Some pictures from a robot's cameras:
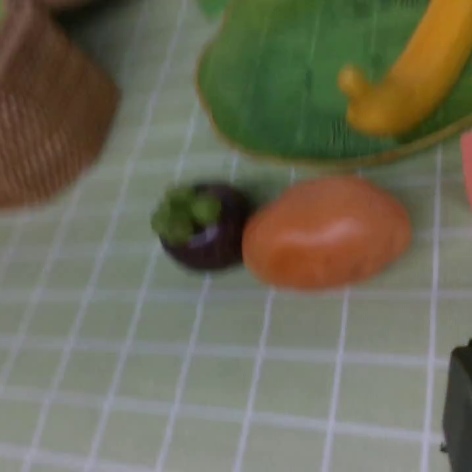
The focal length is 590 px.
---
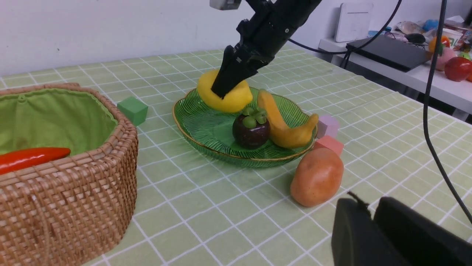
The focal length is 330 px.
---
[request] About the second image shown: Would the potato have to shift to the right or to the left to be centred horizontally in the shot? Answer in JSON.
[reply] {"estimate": "left"}
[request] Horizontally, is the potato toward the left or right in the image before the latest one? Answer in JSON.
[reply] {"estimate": "right"}
